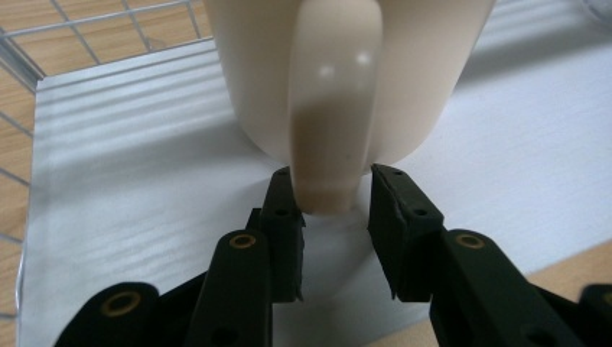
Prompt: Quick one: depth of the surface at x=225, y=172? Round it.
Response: ~12 centimeters

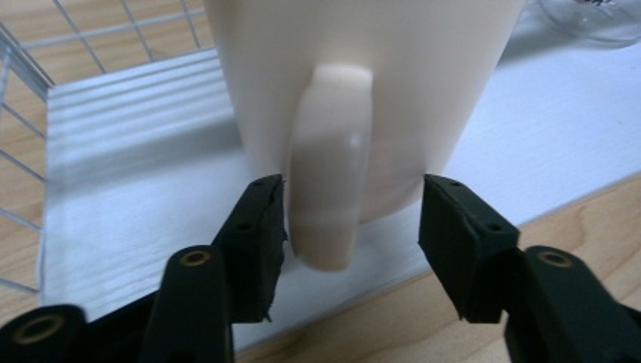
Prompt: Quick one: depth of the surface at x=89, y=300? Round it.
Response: ~11 centimeters

